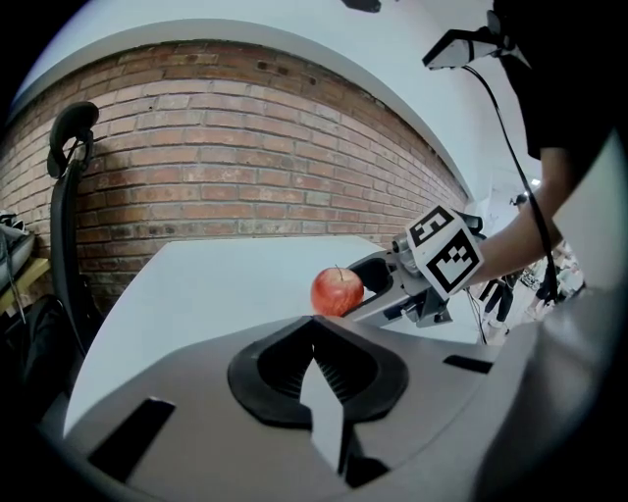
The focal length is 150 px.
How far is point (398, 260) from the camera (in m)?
0.188
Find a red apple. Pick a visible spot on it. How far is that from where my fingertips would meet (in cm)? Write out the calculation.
Where the fingertips would meet: at (323, 317), depth ≈ 11.0 cm
Red apple: at (337, 288), depth ≈ 19.3 cm
Ahead = object depth - fingertip depth = 19.3 - 11.0 = 8.3 cm
Right of the fingertips ≈ 2.4 cm
Down from the fingertips ≈ 0.0 cm
Straight-line distance = √(ahead² + right² + down²) = √(8.3² + 2.4² + 0.0²) = 8.6 cm
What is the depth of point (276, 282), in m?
0.304
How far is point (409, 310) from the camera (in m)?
0.158
